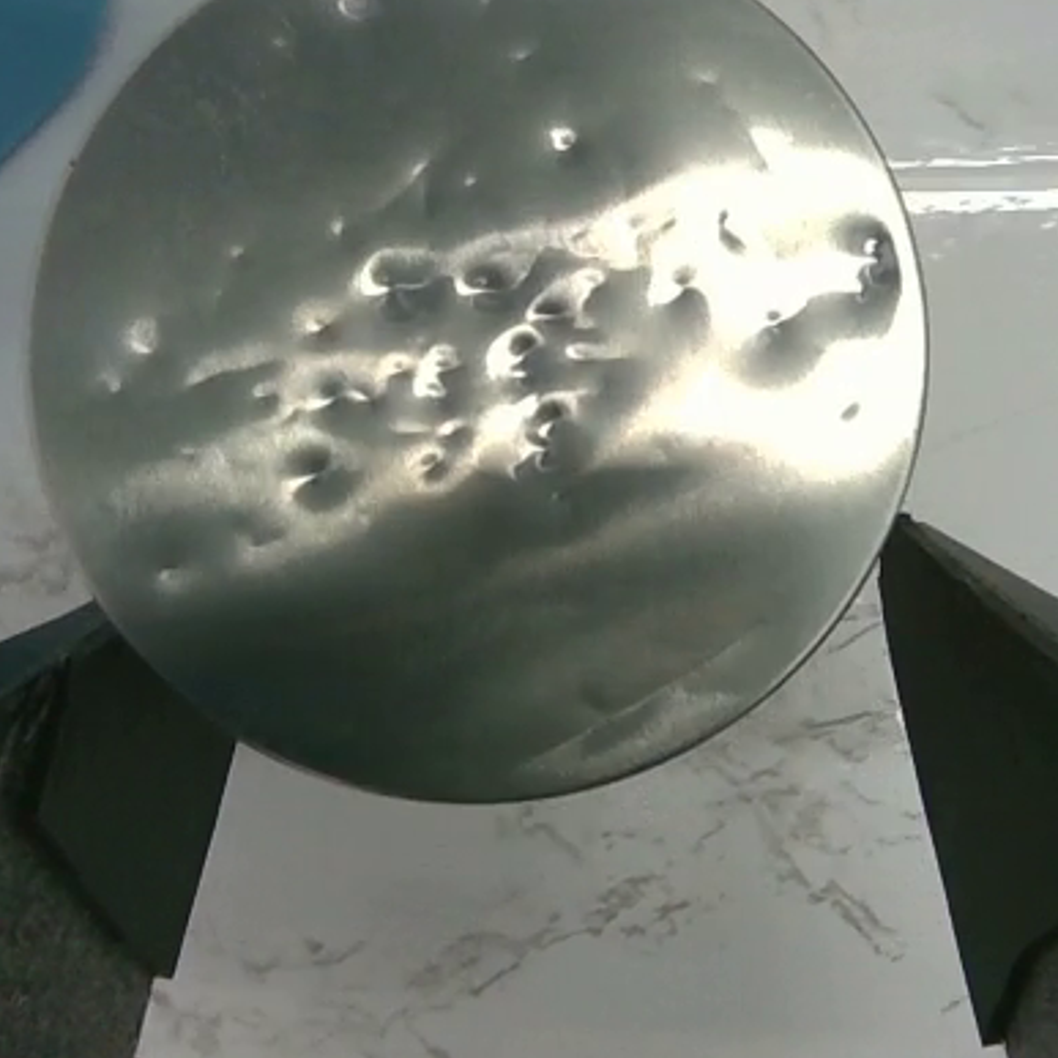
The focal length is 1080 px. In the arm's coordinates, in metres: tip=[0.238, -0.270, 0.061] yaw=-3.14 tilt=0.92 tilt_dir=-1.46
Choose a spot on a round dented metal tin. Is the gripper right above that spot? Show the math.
Round dented metal tin: at (477, 318)
Spot straight below the gripper: (569, 553)
Error right in the picture ≈ 0.003 m
Error up in the picture ≈ 0.025 m
Picture right, in the arm's axes = (cos(yaw), sin(yaw)) = (cos(-3.14), sin(-3.14)) = (-1.000, -0.002)
Picture up, in the arm's axes = (-sin(yaw), cos(yaw)) = (0.002, -1.000)
Move = error right × picture right + error up × picture up = 0.003 × (-1.000, -0.002) + 0.025 × (0.002, -1.000) = (-0.003, -0.025) m
Goal = tip + move = (0.238, -0.270) + (-0.003, -0.025) = (0.235, -0.295) m
Length of the move = √((-0.003)² + (-0.025)²) = 0.025 m
Lined up (within 0.02 m)? 0.025 ≥ 0.02, so no
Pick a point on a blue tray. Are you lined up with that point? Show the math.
Blue tray: at (4, 47)
Spot straight below the gripper: (569, 553)
Error right in the picture ≈ -0.101 m
Error up in the picture ≈ 0.084 m
Picture right, in the arm's axes = (cos(yaw), sin(yaw)) = (cos(-3.14), sin(-3.14)) = (-1.000, -0.002)
Picture up, in the arm's axes = (-sin(yaw), cos(yaw)) = (0.002, -1.000)
Move = error right × picture right + error up × picture up = -0.101 × (-1.000, -0.002) + 0.084 × (0.002, -1.000) = (0.101, -0.084) m
Goal = tip + move = (0.238, -0.270) + (0.101, -0.084) = (0.339, -0.354) m
Length of the move = √(0.101² + (-0.084)²) = 0.131 m
Lined up (within 0.02 m)? 0.131 ≥ 0.02, so no
